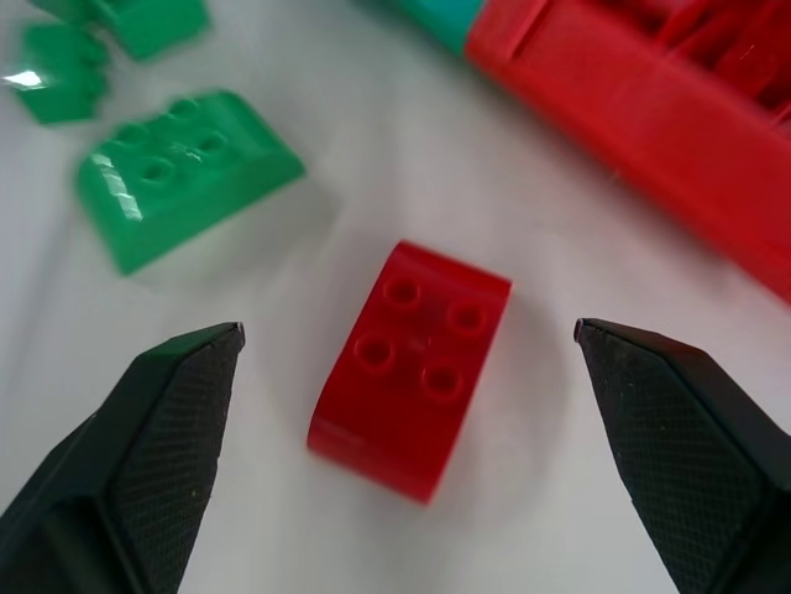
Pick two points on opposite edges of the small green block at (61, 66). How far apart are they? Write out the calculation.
True size ≈ 3.3 cm
Edges: (41, 121), (76, 29)
Apparent size = √((76 − 41)² + (121 − 29)²) = 98 px
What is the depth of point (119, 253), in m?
0.133
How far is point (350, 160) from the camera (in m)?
0.160
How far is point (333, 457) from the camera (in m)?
0.112
